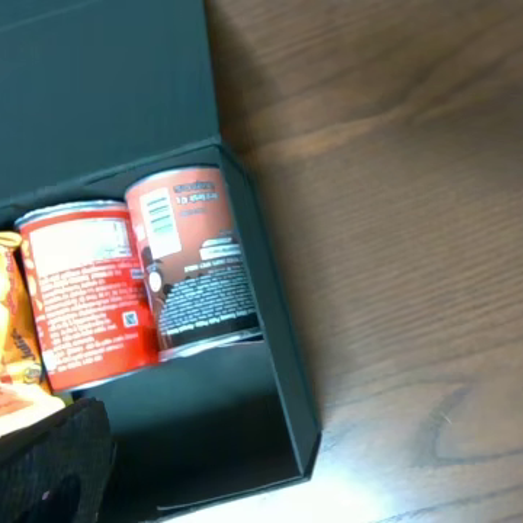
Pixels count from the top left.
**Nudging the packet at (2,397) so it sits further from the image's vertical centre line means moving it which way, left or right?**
left

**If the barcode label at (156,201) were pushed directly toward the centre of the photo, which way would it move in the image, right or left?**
right

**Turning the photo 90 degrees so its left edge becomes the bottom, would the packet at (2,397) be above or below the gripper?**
below

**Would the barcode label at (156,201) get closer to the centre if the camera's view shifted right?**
no

